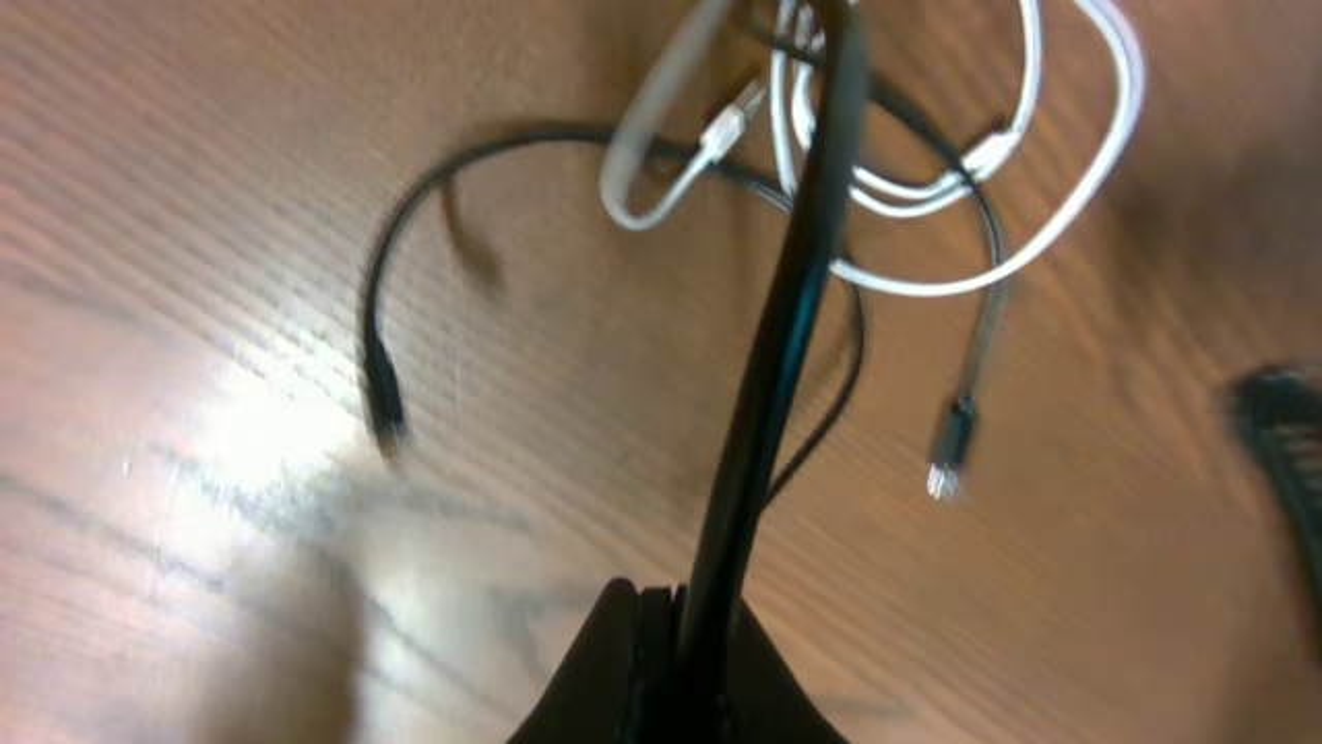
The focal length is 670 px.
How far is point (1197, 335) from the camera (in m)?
0.308
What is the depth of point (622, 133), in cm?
22.3
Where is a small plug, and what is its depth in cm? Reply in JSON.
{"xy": [961, 416], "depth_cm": 28.6}
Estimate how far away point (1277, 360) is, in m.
0.325
